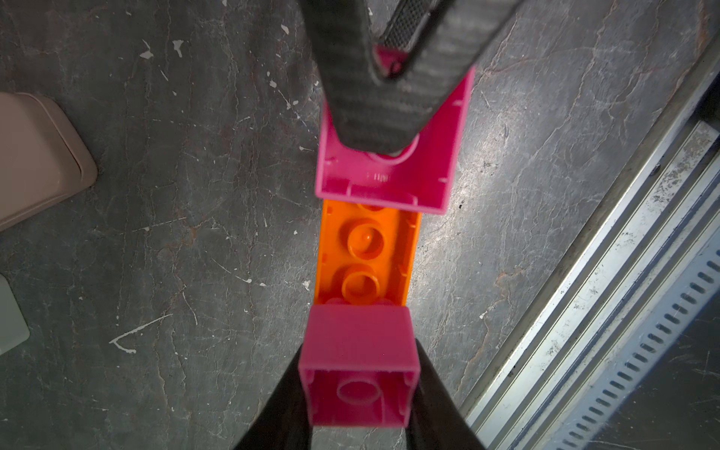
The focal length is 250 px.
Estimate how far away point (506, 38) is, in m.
0.184
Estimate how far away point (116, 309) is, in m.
0.227
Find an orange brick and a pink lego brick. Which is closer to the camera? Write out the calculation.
Orange brick: at (368, 236), depth ~ 8.5 cm
Pink lego brick: at (358, 366), depth ~ 6.4 cm
Comparison: 6.4 < 8.5
Closer to the camera: pink lego brick
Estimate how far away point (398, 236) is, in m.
0.085
